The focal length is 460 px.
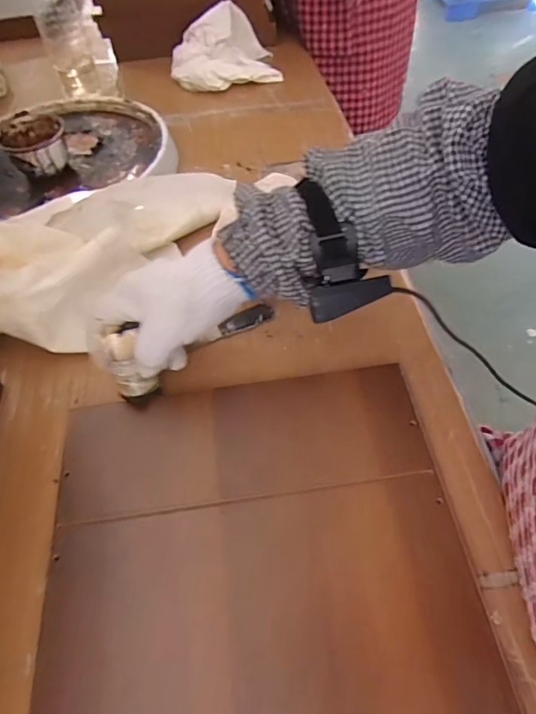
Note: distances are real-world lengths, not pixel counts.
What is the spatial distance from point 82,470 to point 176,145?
1.524 ft

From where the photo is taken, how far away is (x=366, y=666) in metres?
0.309

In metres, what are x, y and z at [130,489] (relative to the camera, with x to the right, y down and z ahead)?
(-0.109, 0.104, 0.372)

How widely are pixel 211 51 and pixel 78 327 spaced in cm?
56.9

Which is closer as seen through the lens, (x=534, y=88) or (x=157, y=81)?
(x=534, y=88)

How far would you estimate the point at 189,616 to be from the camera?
0.330m

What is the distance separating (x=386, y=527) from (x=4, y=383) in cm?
37.0

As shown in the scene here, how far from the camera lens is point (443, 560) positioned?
33.8 centimetres

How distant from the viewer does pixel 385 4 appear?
819 millimetres

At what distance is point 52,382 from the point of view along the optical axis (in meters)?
0.442

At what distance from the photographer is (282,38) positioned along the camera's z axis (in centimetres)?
88.3

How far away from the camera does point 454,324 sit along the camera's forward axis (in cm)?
151.4

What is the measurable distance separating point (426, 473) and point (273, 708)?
18.8 cm

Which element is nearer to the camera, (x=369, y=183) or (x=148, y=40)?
(x=369, y=183)

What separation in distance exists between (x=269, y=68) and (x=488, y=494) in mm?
746

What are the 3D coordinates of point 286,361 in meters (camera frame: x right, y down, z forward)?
(0.017, 0.003, 0.448)

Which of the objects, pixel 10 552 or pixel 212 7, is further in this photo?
pixel 212 7

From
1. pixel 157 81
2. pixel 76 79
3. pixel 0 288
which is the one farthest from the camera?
pixel 157 81

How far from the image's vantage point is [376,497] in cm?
36.0

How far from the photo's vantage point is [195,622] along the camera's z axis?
328mm

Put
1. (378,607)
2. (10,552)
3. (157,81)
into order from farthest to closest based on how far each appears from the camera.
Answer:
1. (157,81)
2. (10,552)
3. (378,607)

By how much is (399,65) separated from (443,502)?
895mm

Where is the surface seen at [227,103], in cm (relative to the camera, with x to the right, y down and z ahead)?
(-6.7, -41.3, 73.3)
